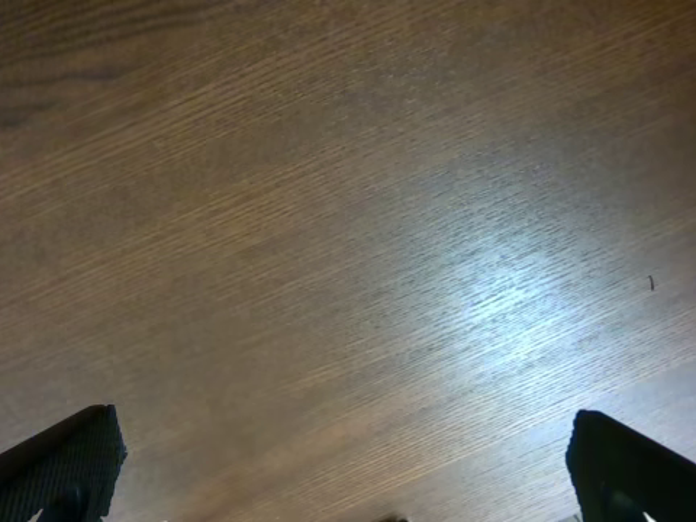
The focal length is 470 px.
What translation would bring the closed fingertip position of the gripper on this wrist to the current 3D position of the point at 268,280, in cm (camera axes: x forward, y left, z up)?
(15.7, 4.1, 2.4)

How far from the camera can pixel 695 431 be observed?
1.065ft

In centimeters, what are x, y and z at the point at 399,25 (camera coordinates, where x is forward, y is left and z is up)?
(21.7, -2.4, 10.9)

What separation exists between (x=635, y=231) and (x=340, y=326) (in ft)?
0.58

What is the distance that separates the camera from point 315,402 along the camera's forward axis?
0.28 m

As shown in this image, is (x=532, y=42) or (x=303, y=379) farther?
(x=303, y=379)

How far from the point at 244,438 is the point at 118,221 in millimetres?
147

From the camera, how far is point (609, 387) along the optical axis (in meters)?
0.30

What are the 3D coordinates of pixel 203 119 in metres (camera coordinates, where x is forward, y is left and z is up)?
(0.221, 0.068, 0.067)

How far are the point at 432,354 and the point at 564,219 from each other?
106 millimetres

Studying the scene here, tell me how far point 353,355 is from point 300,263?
0.212 feet

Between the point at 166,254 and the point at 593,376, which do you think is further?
the point at 593,376

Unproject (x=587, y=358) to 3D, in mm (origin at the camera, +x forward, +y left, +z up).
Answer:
(293, -149, -61)

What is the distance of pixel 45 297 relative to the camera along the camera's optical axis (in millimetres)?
240

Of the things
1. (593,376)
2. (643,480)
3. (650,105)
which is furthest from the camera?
(593,376)

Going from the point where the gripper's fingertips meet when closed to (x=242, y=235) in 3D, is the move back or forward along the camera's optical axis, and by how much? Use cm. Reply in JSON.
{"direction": "forward", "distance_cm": 14.7}

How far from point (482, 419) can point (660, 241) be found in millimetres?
150

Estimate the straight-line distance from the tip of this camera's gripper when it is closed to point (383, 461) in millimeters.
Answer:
228

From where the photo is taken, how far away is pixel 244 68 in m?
0.22

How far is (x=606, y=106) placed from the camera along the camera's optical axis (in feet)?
0.79

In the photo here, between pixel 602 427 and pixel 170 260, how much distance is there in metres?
0.21

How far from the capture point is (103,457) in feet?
0.29

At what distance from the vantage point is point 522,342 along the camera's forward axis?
28.4cm

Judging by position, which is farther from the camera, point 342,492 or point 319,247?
point 342,492

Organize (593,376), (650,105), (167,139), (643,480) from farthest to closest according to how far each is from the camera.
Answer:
1. (593,376)
2. (650,105)
3. (167,139)
4. (643,480)

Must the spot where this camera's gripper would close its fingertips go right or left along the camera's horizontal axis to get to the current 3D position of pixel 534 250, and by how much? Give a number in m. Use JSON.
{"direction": "right", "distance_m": 0.106}

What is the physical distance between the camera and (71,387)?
0.26 m
